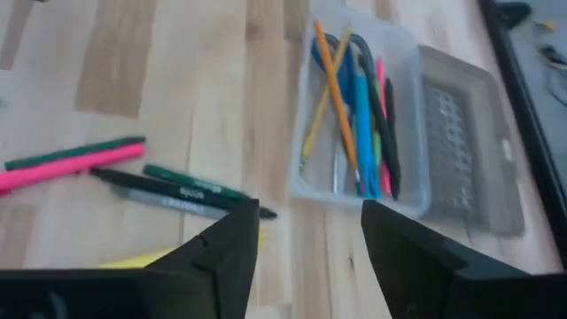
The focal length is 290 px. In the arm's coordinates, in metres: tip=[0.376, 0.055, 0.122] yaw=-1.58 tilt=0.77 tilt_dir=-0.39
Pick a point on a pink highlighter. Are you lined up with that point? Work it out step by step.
Pink highlighter: at (16, 178)
Spot straight below the gripper: (240, 238)
Offset right in the image ≈ -0.152 m
Offset up in the image ≈ 0.033 m
Image right, in the arm's axes = (cos(yaw), sin(yaw)) = (cos(-1.58), sin(-1.58)) = (-0.009, -1.000)
Image up, in the arm's axes = (-sin(yaw), cos(yaw)) = (1.000, -0.009)
Move = offset right · image right + offset up · image up = -0.152 · (-0.009, -1.000) + 0.033 · (1.000, -0.009) = (0.034, 0.152) m
Target = tip + move = (0.376, 0.055) + (0.034, 0.152) = (0.410, 0.207) m
Distance to move = √(0.034² + 0.152²) = 0.156 m
Lined up (within 0.02 m)? 0.156 ≥ 0.02, so no
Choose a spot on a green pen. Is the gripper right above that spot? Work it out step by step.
Green pen: at (154, 171)
Spot straight below the gripper: (240, 238)
Offset right in the image ≈ -0.070 m
Offset up in the image ≈ 0.046 m
Image right, in the arm's axes = (cos(yaw), sin(yaw)) = (cos(-1.58), sin(-1.58)) = (-0.009, -1.000)
Image up, in the arm's axes = (-sin(yaw), cos(yaw)) = (1.000, -0.009)
Move = offset right · image right + offset up · image up = -0.070 · (-0.009, -1.000) + 0.046 · (1.000, -0.009) = (0.047, 0.070) m
Target = tip + move = (0.376, 0.055) + (0.047, 0.070) = (0.423, 0.125) m
Distance to move = √(0.047² + 0.070²) = 0.084 m
Lined up (within 0.02 m)? 0.084 ≥ 0.02, so no
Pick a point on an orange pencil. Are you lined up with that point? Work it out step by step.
Orange pencil: at (323, 48)
Spot straight below the gripper: (240, 238)
Offset right in the image ≈ 0.068 m
Offset up in the image ≈ 0.185 m
Image right, in the arm's axes = (cos(yaw), sin(yaw)) = (cos(-1.58), sin(-1.58)) = (-0.009, -1.000)
Image up, in the arm's axes = (-sin(yaw), cos(yaw)) = (1.000, -0.009)
Move = offset right · image right + offset up · image up = 0.068 · (-0.009, -1.000) + 0.185 · (1.000, -0.009) = (0.184, -0.070) m
Target = tip + move = (0.376, 0.055) + (0.184, -0.070) = (0.560, -0.015) m
Distance to move = √(0.184² + (-0.070)²) = 0.197 m
Lined up (within 0.02 m)? 0.197 ≥ 0.02, so no
